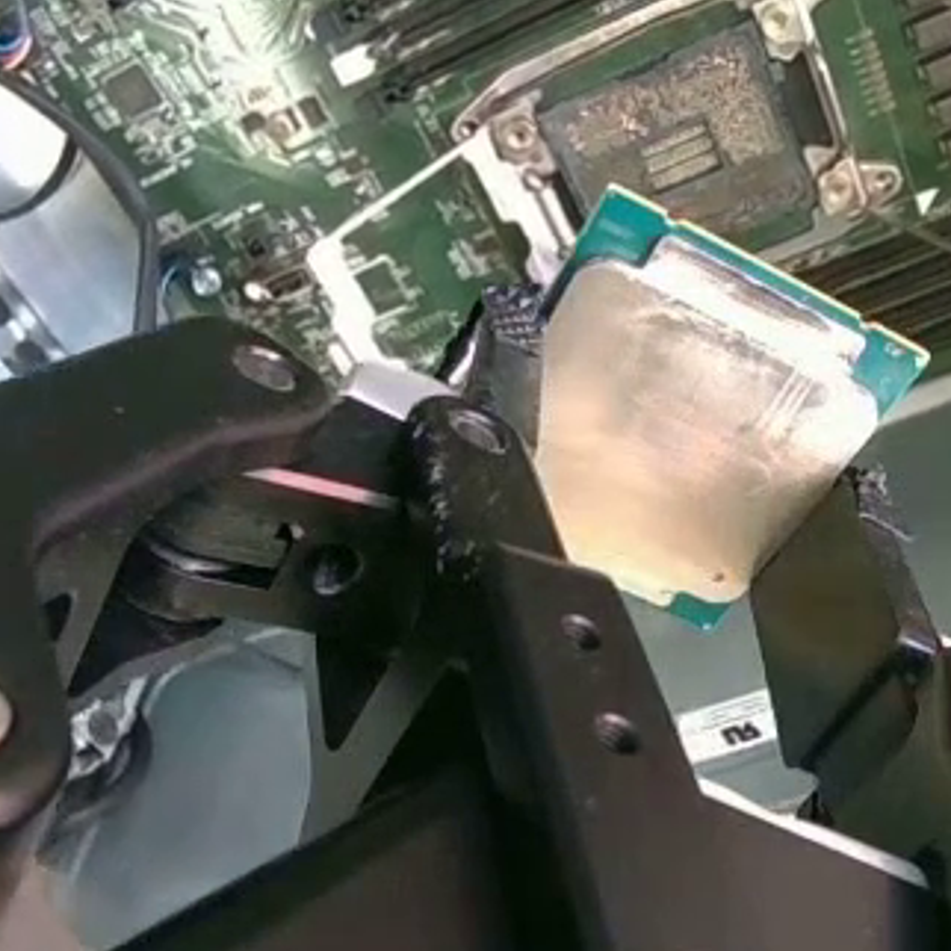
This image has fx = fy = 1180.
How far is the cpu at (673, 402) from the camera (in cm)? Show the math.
Physical span ≈ 4.3 cm
Edges: (537, 310), (815, 500)
Apparent span = √((815 − 537)² + (500 − 310)²) = 337 px
Distance from the camera = focal length × physical span ÷ apparent span = 1180 × 4.3 ÷ 337 = 15.1 cm
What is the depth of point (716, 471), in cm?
14.9
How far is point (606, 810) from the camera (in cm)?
7.2
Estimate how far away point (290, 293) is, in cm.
31.8
